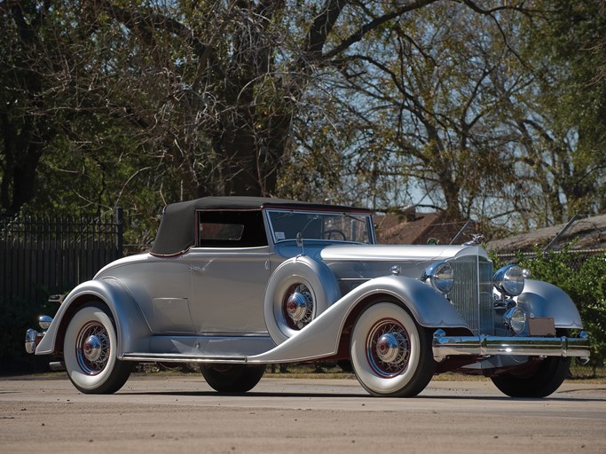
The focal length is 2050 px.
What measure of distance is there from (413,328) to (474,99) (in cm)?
3904

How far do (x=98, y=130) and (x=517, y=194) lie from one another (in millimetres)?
9014

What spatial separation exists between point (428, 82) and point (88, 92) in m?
19.1

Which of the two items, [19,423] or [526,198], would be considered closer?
[19,423]

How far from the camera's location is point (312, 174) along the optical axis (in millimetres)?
36180

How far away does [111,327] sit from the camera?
803 inches

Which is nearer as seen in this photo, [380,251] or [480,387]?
[380,251]

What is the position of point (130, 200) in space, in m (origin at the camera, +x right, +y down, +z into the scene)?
(-3.80, -0.58, 45.24)

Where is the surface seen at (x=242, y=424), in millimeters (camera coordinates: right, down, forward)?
(-369, 1206, 12518)

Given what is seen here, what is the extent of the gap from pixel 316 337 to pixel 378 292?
92 cm

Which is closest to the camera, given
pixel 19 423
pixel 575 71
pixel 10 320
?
pixel 19 423

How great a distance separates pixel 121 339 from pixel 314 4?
1721cm

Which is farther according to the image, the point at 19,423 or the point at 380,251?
the point at 380,251

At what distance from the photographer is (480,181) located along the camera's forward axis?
140ft

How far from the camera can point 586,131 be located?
149ft

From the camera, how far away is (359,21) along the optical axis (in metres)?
39.8

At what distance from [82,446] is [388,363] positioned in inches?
286

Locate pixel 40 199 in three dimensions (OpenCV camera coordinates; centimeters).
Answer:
(-659, -68, 5140)

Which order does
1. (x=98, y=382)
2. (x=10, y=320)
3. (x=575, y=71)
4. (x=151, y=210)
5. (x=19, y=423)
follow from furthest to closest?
(x=151, y=210) > (x=575, y=71) > (x=10, y=320) > (x=98, y=382) > (x=19, y=423)

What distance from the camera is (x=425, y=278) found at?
17815 mm

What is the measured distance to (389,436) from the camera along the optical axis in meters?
11.2

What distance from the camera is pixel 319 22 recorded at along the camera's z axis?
122 ft

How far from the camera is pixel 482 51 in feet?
164
